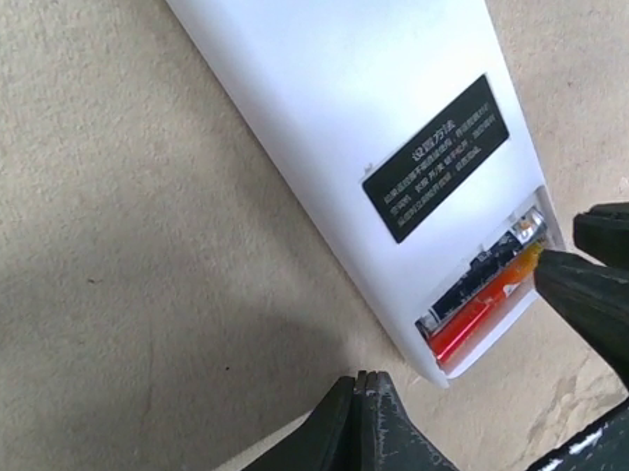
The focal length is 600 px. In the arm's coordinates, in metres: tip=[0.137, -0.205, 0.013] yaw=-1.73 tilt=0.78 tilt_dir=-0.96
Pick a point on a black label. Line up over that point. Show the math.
Black label: at (463, 136)
Spot straight below the gripper: (347, 368)
Error right in the image ≈ 0.017 m
Error up in the image ≈ 0.059 m
Image right, in the arm's axes = (cos(yaw), sin(yaw)) = (cos(-1.73), sin(-1.73)) = (-0.159, -0.987)
Image up, in the arm's axes = (-sin(yaw), cos(yaw)) = (0.987, -0.159)
Move = error right * image right + error up * image up = 0.017 * (-0.159, -0.987) + 0.059 * (0.987, -0.159) = (0.056, -0.026) m
Goal = tip + move = (0.137, -0.205) + (0.056, -0.026) = (0.193, -0.231) m
Distance to move = sqrt(0.056^2 + (-0.026)^2) = 0.062 m
Lined up before moving (within 0.02 m)? 0.062 >= 0.02, so no
